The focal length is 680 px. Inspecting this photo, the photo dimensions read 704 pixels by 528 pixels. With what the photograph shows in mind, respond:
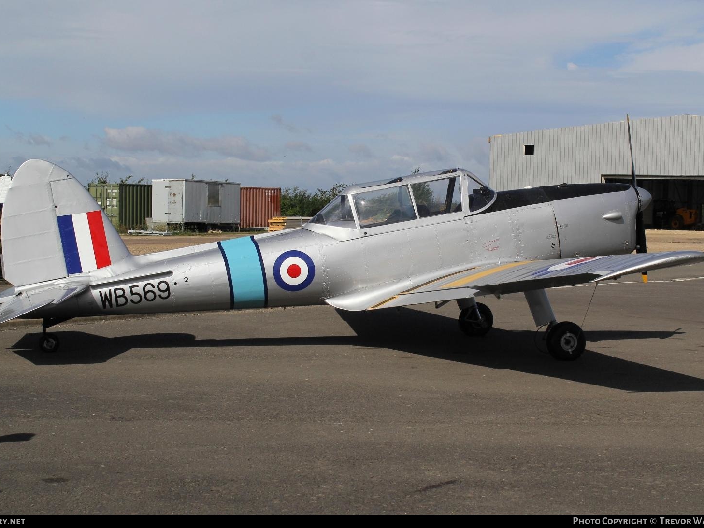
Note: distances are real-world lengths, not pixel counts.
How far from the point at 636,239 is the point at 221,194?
33209 millimetres

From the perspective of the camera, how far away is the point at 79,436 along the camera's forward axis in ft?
17.7

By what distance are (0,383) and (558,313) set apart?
29.5ft

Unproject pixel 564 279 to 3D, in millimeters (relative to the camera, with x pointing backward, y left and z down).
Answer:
(-7133, -2220, 167)

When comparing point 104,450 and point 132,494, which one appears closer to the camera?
point 132,494

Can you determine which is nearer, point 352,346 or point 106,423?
point 106,423

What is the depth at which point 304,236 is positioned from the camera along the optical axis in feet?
29.6

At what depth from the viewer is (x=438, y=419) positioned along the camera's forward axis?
5.95m

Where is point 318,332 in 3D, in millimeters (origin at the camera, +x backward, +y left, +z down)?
(-10415, 521, 1054)

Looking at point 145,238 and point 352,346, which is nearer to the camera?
point 352,346

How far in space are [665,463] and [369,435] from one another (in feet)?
7.15

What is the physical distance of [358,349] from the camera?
9.11 m

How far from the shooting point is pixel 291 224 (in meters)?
34.1

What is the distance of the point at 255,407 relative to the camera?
629cm

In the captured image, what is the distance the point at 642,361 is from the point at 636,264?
224cm

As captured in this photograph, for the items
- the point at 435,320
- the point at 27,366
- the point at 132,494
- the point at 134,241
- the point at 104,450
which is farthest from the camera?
the point at 134,241

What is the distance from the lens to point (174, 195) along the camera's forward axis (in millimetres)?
38474

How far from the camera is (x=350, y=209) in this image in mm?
9024

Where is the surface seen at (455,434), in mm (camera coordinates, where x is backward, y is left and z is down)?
(-5521, -843, 1385)

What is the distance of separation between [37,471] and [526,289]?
5293 millimetres

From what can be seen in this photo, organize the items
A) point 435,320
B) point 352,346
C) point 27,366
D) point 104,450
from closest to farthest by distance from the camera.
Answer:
point 104,450, point 27,366, point 352,346, point 435,320

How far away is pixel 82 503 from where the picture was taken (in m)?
4.10

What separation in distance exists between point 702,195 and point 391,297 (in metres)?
48.2
